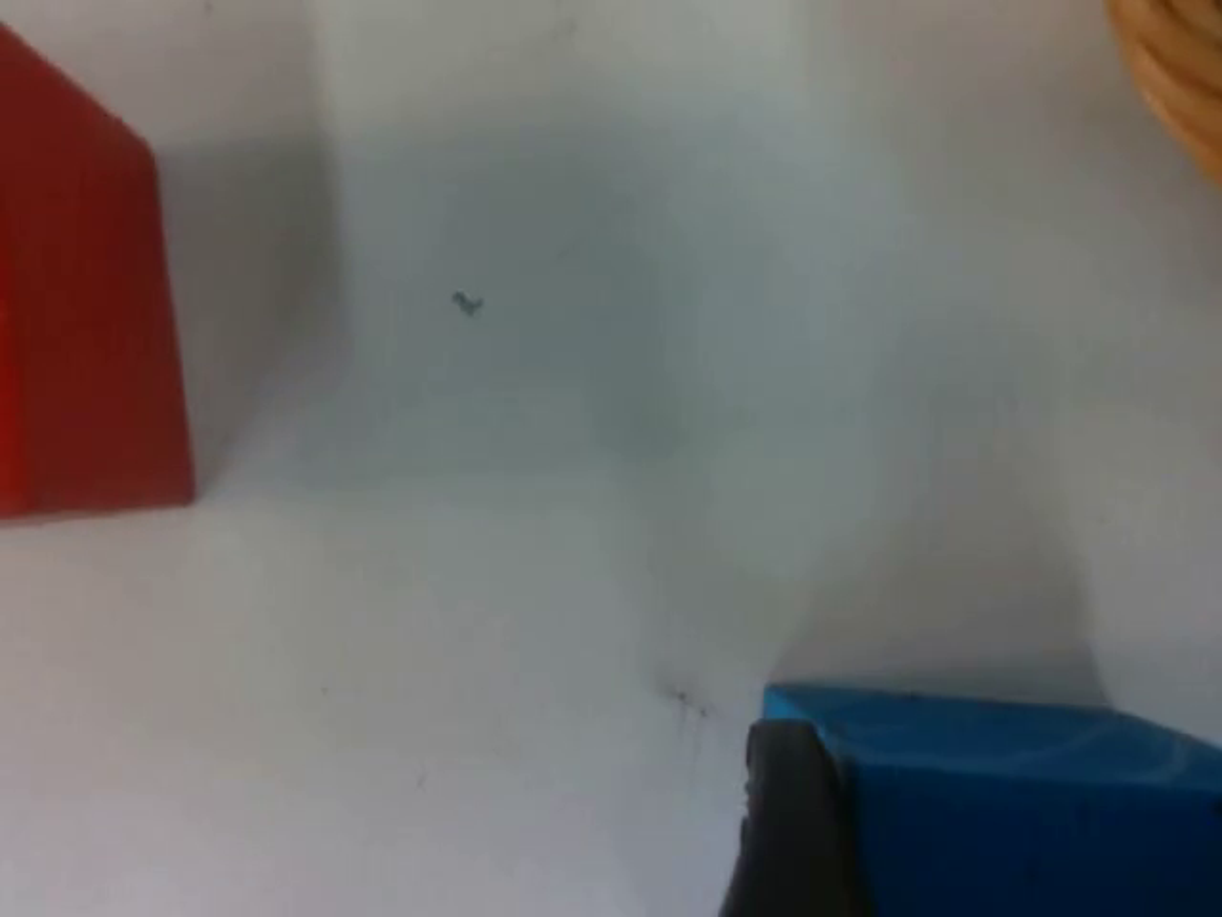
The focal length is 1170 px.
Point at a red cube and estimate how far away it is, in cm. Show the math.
Position in the image: (96, 438)
Opposite edges: (97, 106), (97, 509)
Span in pixels = 509 - 106 = 403 px
Actual span ≈ 4.1 cm
Depth = focal length · actual span / span in pixels = 1170 · 4.1 / 403 = 11.9 cm
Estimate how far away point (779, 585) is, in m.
0.144
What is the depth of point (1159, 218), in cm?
14.8
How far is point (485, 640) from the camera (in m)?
0.143
